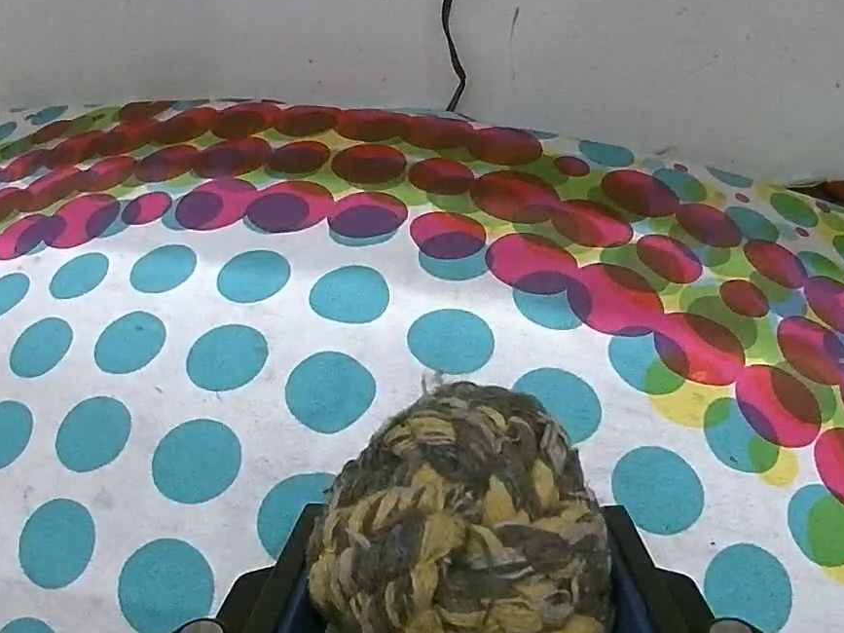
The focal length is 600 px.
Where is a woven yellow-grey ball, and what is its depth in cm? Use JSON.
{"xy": [457, 551], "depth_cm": 7.9}
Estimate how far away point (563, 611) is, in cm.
8.1
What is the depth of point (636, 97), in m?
0.238
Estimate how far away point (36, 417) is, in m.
0.143
